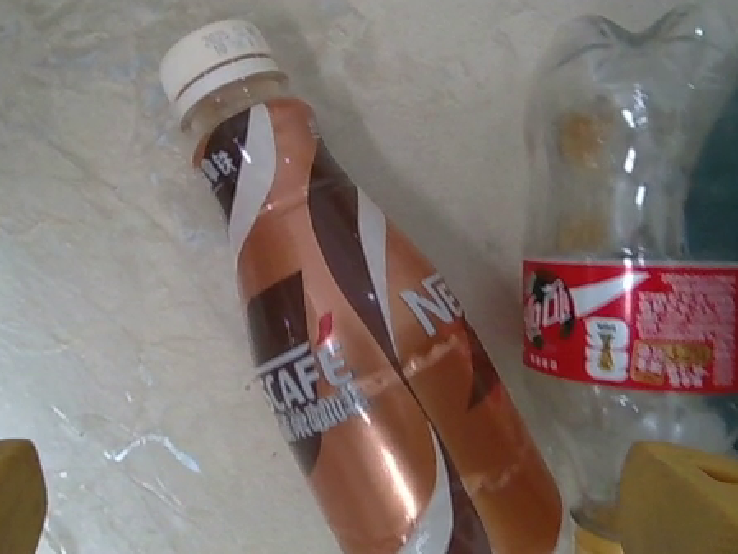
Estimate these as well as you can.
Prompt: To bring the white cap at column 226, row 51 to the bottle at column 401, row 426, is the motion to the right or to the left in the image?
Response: right

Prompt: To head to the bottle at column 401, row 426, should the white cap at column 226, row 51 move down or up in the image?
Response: down

